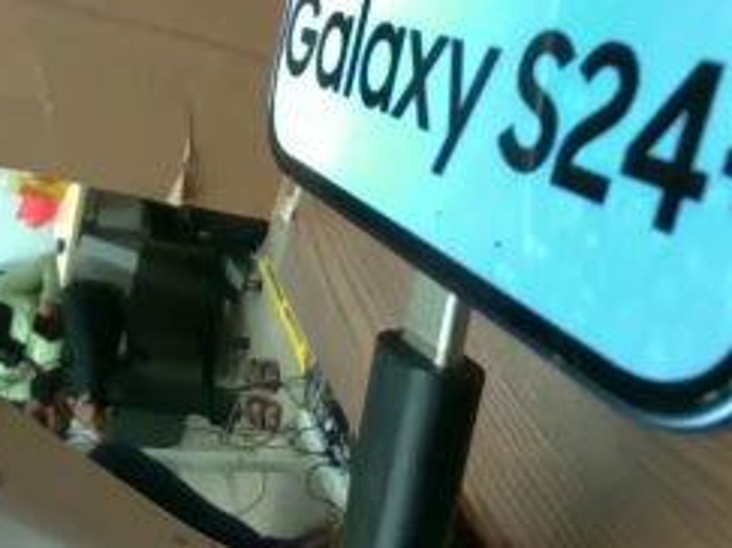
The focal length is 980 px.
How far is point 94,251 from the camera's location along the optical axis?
9.690 feet

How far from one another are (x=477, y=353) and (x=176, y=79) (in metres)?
0.419

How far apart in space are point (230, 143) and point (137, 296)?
84.30 inches

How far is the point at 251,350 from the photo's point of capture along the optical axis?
9.770 feet

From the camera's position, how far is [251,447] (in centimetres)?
275.9

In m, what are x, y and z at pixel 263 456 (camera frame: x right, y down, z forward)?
(-0.279, 0.499, 2.661)

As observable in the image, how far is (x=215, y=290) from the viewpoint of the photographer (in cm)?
305.0

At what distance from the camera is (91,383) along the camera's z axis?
2.798m

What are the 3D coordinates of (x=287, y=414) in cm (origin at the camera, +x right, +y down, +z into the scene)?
(-22.4, 40.5, 281.2)

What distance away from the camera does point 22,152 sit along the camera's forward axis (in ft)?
2.662

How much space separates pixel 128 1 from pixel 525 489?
530 millimetres

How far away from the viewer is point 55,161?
0.825 meters

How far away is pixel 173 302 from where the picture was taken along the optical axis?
2979mm

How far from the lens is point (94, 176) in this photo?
842 mm

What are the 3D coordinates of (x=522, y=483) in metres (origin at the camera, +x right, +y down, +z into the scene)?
(0.081, 0.108, 0.498)

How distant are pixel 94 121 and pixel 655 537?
597 mm

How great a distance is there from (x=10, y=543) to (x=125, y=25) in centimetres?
59.2
